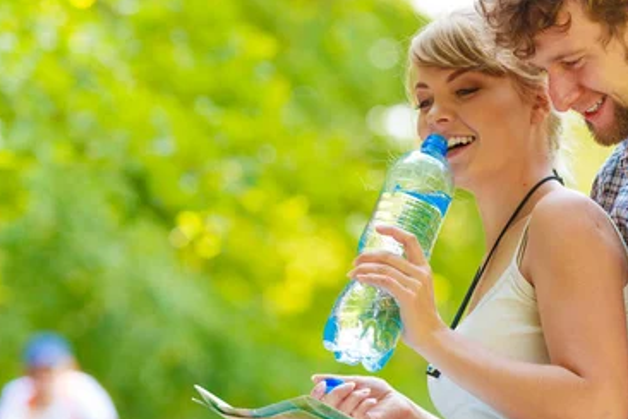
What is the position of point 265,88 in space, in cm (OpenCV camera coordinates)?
(-28, -69, 1622)

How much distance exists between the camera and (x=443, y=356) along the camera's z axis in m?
4.30

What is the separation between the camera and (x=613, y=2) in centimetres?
430

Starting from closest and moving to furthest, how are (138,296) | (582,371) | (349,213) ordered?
1. (582,371)
2. (138,296)
3. (349,213)

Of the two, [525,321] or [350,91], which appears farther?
[350,91]

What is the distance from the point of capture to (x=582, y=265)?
169 inches

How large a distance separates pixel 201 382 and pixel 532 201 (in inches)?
453

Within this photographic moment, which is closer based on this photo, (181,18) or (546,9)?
(546,9)

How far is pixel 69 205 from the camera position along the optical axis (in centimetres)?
1468

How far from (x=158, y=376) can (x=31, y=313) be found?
85 cm

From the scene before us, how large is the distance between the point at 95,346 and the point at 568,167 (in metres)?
10.9

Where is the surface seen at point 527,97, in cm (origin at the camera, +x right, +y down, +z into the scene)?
(37, -19, 492)

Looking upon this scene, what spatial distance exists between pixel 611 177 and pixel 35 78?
9.06m

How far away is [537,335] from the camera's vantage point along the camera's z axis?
4.45 m

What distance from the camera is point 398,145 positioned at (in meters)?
18.5

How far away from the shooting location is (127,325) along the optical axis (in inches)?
607

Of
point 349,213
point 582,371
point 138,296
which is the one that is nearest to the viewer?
point 582,371

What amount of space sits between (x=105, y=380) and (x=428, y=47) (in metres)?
11.4

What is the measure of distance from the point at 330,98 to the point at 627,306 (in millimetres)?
13852

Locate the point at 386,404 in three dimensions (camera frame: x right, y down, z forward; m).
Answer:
(0.13, 0.34, 4.99)

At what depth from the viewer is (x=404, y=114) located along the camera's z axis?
19055 millimetres

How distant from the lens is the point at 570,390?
4.17 meters

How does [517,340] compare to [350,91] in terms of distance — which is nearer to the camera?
[517,340]
